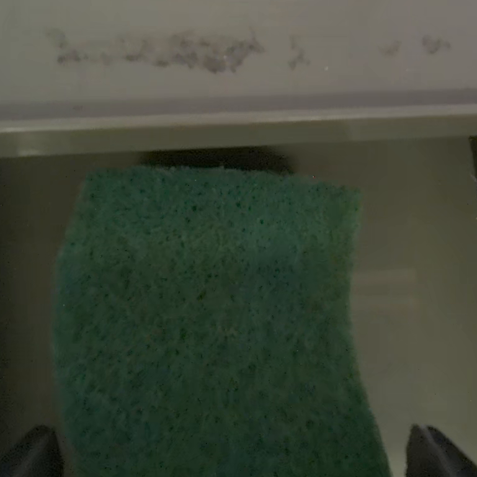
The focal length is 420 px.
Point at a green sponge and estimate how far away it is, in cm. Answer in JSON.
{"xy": [221, 427], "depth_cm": 8.8}
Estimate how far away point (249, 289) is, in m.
0.094
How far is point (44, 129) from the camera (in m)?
0.077
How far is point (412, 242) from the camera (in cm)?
14.9
